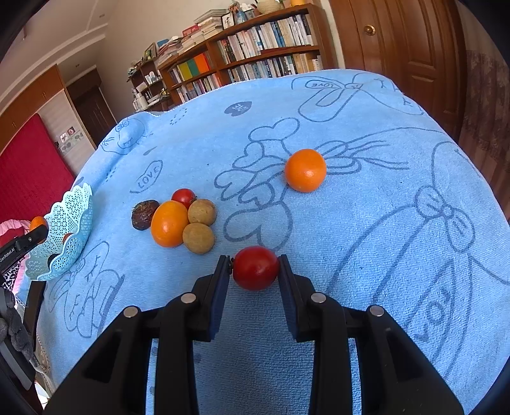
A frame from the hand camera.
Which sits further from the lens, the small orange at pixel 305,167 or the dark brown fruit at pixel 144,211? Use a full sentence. Seen from the camera, of the dark brown fruit at pixel 144,211 and the small orange at pixel 305,167 the further one is the dark brown fruit.
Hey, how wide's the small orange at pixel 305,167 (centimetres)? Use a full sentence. The small orange at pixel 305,167 is roughly 3.6 centimetres across.
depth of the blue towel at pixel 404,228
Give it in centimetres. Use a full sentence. Relative to the camera, the blue towel at pixel 404,228 sits at a depth of 11.8 centimetres.
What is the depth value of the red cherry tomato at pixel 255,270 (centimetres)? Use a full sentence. Seen from the camera, the red cherry tomato at pixel 255,270 lies at a depth of 10.6 centimetres.
